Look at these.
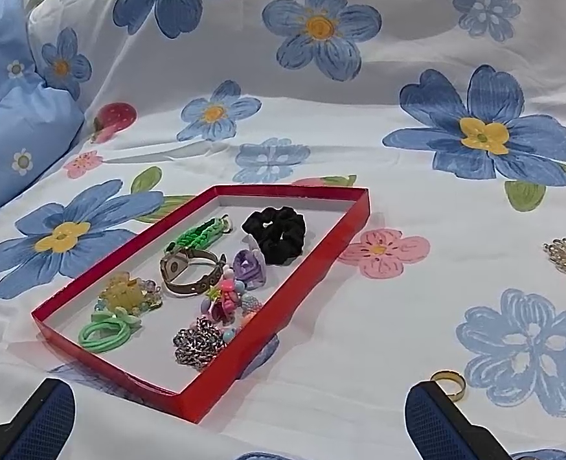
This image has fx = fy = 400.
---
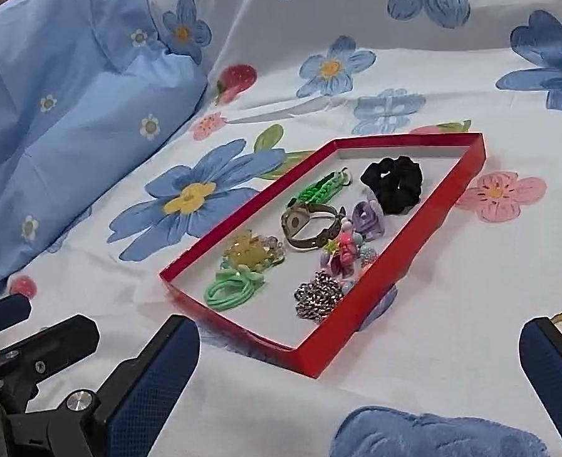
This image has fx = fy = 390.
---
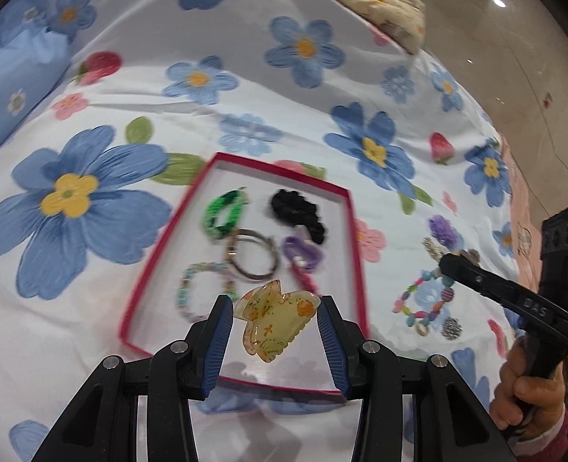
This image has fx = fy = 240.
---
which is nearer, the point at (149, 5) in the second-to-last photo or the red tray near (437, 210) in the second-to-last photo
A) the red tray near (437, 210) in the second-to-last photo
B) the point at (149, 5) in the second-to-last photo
A) the red tray near (437, 210) in the second-to-last photo
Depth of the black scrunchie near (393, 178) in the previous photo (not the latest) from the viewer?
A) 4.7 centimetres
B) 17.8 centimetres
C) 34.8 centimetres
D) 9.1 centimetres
C) 34.8 centimetres
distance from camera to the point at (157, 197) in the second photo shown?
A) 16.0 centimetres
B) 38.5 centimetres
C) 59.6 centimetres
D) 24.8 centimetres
C) 59.6 centimetres
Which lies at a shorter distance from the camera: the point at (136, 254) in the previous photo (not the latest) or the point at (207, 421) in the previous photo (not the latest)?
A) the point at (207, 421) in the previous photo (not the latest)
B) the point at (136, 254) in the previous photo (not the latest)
A) the point at (207, 421) in the previous photo (not the latest)
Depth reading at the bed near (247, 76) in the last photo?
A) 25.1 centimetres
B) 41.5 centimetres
B) 41.5 centimetres
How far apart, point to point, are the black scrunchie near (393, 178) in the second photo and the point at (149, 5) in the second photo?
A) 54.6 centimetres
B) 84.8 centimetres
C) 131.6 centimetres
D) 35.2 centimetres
B) 84.8 centimetres
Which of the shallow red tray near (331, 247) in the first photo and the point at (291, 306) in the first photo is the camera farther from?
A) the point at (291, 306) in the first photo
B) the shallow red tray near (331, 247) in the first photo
B) the shallow red tray near (331, 247) in the first photo
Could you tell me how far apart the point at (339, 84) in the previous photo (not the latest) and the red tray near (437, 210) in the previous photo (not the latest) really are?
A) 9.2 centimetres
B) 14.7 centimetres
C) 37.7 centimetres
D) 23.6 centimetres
C) 37.7 centimetres
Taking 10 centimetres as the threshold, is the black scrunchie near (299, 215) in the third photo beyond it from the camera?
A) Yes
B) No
A) Yes
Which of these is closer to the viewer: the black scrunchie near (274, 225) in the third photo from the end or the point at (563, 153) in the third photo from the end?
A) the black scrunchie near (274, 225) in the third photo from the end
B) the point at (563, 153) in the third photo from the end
A) the black scrunchie near (274, 225) in the third photo from the end
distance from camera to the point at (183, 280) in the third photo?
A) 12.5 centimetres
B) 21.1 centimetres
B) 21.1 centimetres
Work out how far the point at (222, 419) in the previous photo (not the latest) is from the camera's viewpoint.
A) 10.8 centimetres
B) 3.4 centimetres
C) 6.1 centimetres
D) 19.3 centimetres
D) 19.3 centimetres
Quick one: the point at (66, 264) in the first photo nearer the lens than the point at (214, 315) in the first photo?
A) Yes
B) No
B) No
